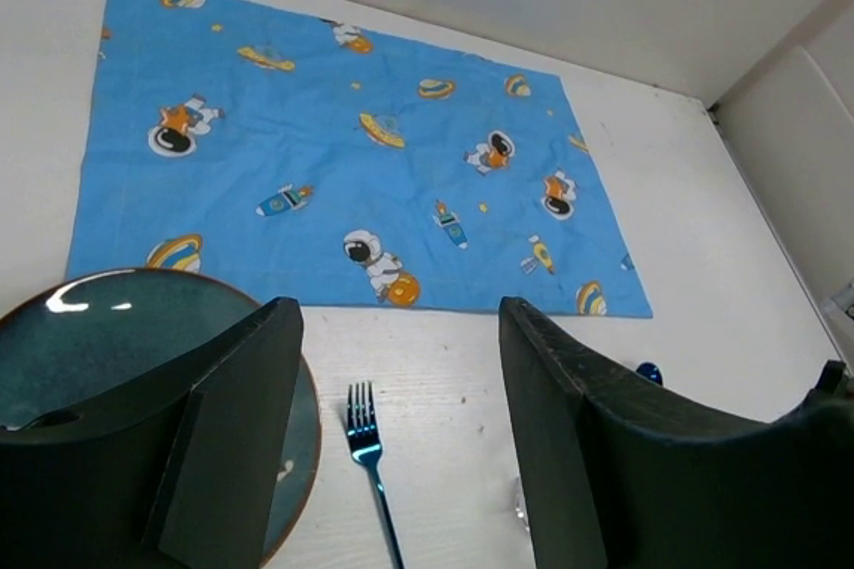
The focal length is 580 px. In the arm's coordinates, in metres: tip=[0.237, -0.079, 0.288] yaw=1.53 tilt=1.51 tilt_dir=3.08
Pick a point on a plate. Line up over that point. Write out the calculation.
Plate: pixel (95, 331)
Spot straight below the gripper: (228, 513)
Gap right in the image ~ -0.104 m
Gap up in the image ~ 0.096 m
Image right, in the arm's axes = (cos(yaw), sin(yaw)) = (cos(1.53), sin(1.53)) = (0.041, 0.999)
Image up, in the arm's axes = (-sin(yaw), cos(yaw)) = (-0.999, 0.041)
Move = gap right * image right + gap up * image up = -0.104 * (0.041, 0.999) + 0.096 * (-0.999, 0.041) = (-0.100, -0.100) m
New position = tip + move = (0.237, -0.079) + (-0.100, -0.100) = (0.137, -0.179) m
Length of the move = sqrt((-0.100)**2 + (-0.100)**2) = 0.141 m
Lined up before the move (within 0.02 m)? 0.141 >= 0.02, so no
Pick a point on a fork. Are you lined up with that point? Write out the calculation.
Fork: pixel (360, 410)
Spot straight below the gripper: (228, 513)
Gap right in the image ~ 0.081 m
Gap up in the image ~ 0.076 m
Image right, in the arm's axes = (cos(yaw), sin(yaw)) = (cos(1.53), sin(1.53)) = (0.041, 0.999)
Image up, in the arm's axes = (-sin(yaw), cos(yaw)) = (-0.999, 0.041)
Move = gap right * image right + gap up * image up = 0.081 * (0.041, 0.999) + 0.076 * (-0.999, 0.041) = (-0.073, 0.084) m
New position = tip + move = (0.237, -0.079) + (-0.073, 0.084) = (0.164, 0.005) m
Length of the move = sqrt((-0.073)**2 + 0.084**2) = 0.111 m
Lined up (within 0.02 m)? 0.111 >= 0.02, so no
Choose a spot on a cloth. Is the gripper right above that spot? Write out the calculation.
Cloth: pixel (320, 161)
Spot straight below the gripper: (228, 513)
Gap right in the image ~ 0.027 m
Gap up in the image ~ 0.305 m
Image right, in the arm's axes = (cos(yaw), sin(yaw)) = (cos(1.53), sin(1.53)) = (0.041, 0.999)
Image up, in the arm's axes = (-sin(yaw), cos(yaw)) = (-0.999, 0.041)
Move = gap right * image right + gap up * image up = 0.027 * (0.041, 0.999) + 0.305 * (-0.999, 0.041) = (-0.304, 0.039) m
New position = tip + move = (0.237, -0.079) + (-0.304, 0.039) = (-0.067, -0.040) m
Length of the move = sqrt((-0.304)**2 + 0.039**2) = 0.306 m
Lined up (within 0.02 m)? 0.306 >= 0.02, so no
